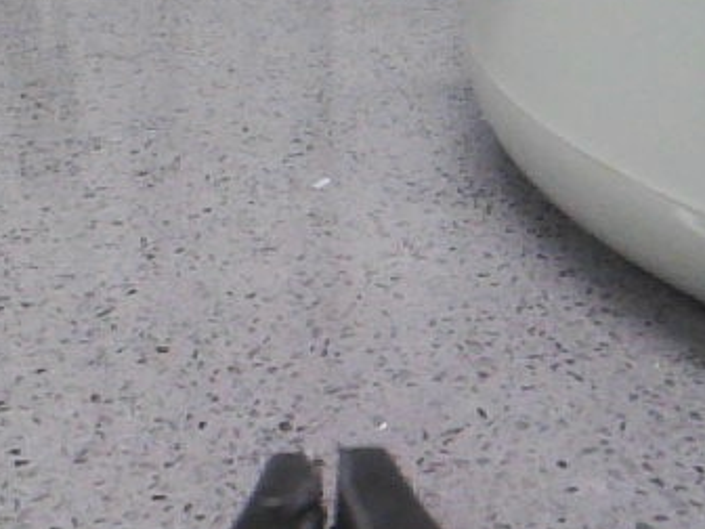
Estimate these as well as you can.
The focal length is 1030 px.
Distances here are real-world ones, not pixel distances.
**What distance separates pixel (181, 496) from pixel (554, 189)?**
10.6 cm.

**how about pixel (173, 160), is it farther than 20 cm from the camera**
Yes.

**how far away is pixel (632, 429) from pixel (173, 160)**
14.8 cm.

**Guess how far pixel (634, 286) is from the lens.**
24.5 cm.

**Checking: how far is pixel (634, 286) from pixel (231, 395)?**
10.0 cm.

